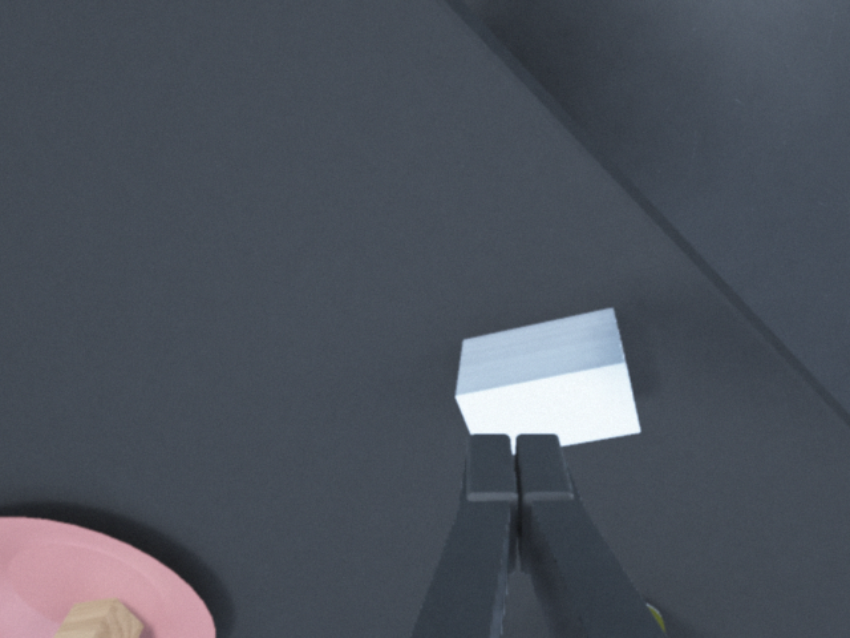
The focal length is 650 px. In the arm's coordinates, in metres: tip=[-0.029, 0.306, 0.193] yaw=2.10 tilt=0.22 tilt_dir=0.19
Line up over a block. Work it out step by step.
Block: pixel (549, 380)
Where the gripper would land: (517, 233)
Gap right in the picture ≈ 0.013 m
Gap up in the picture ≈ -0.040 m
Picture right, in the arm's axes = (cos(yaw), sin(yaw)) = (cos(2.10), sin(2.10)) = (-0.505, 0.863)
Picture up, in the arm's axes = (-sin(yaw), cos(yaw)) = (-0.863, -0.505)
Move = gap right * picture right + gap up * picture up = 0.013 * (-0.505, 0.863) + (-0.040) * (-0.863, -0.505) = (0.028, 0.031) m
Goal = tip + move = (-0.029, 0.306) + (0.028, 0.031) = (-0.001, 0.337) m
Length of the move = sqrt(0.028^2 + 0.031^2) = 0.042 m
Already lined up (within 0.02 m)? 0.042 >= 0.02, so no
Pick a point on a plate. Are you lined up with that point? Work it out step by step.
Plate: pixel (56, 576)
Where the gripper would land: (517, 233)
Gap right in the picture ≈ -0.258 m
Gap up in the picture ≈ -0.227 m
Picture right, in the arm's axes = (cos(yaw), sin(yaw)) = (cos(2.10), sin(2.10)) = (-0.505, 0.863)
Picture up, in the arm's axes = (-sin(yaw), cos(yaw)) = (-0.863, -0.505)
Move = gap right * picture right + gap up * picture up = -0.258 * (-0.505, 0.863) + (-0.227) * (-0.863, -0.505) = (0.326, -0.108) m
Goal = tip + move = (-0.029, 0.306) + (0.326, -0.108) = (0.297, 0.198) m
Length of the move = sqrt(0.326^2 + (-0.108)^2) = 0.343 m
Lined up (within 0.02 m)? 0.343 >= 0.02, so no
